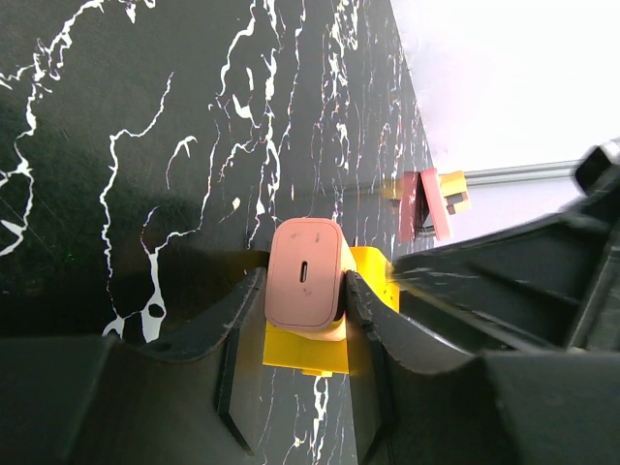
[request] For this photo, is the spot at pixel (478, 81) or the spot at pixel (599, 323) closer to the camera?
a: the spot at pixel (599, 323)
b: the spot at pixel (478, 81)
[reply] a
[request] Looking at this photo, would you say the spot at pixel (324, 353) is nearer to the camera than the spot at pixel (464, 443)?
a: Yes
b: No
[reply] b
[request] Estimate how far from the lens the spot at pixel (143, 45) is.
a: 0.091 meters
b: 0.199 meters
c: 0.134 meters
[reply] c
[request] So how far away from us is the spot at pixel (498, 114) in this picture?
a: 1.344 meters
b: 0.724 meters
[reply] b
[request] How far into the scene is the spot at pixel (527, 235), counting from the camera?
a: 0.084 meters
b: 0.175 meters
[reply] b
